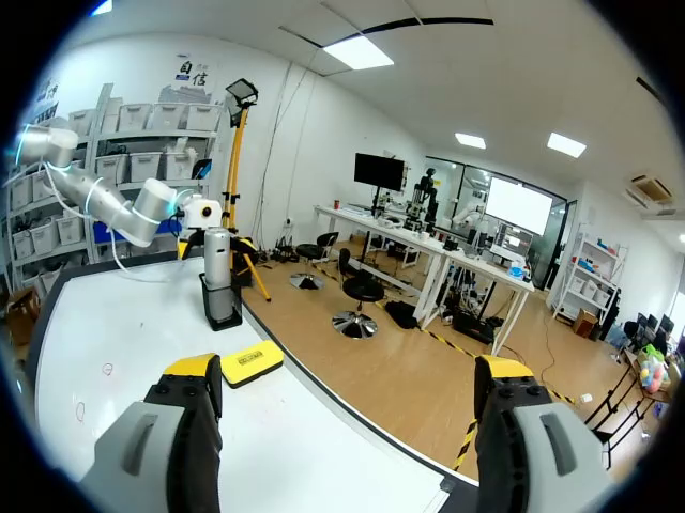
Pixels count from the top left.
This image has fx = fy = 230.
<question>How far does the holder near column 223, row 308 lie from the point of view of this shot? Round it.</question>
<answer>about 39 cm</answer>
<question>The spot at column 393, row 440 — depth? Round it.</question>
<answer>about 25 cm</answer>
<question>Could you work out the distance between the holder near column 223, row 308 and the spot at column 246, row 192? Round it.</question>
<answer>about 238 cm</answer>
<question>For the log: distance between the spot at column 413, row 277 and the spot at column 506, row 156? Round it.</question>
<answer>about 353 cm</answer>
